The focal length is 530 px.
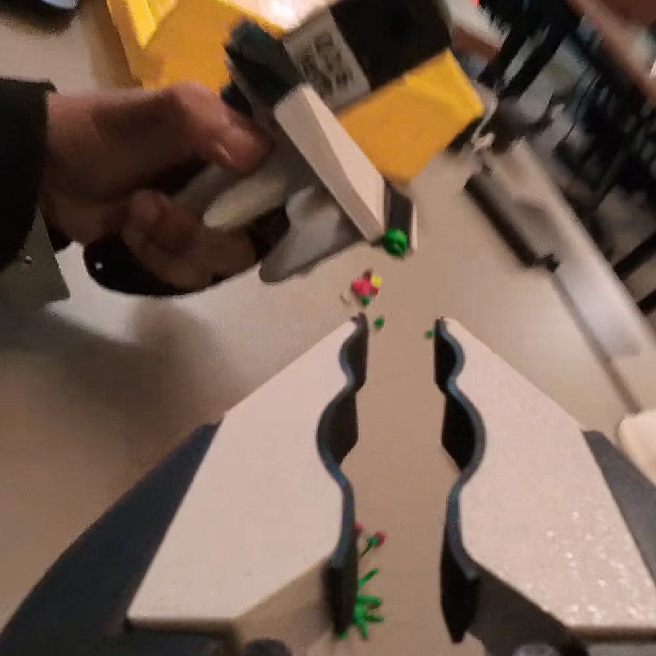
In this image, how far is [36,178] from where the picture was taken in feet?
0.804

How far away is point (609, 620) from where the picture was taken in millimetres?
57

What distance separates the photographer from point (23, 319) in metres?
0.287

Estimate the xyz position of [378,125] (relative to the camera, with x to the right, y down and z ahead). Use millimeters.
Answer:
(52, -178, 490)

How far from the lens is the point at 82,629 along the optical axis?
0.065 meters

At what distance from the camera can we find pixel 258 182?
0.200m

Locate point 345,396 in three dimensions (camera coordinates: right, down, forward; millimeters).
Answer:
(5, 14, 101)

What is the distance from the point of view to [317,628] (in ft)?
0.231

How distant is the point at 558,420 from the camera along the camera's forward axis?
90mm

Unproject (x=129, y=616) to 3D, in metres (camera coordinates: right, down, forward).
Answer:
(-0.023, 0.035, 0.066)

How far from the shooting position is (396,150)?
20.68 inches

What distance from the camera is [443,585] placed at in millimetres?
296
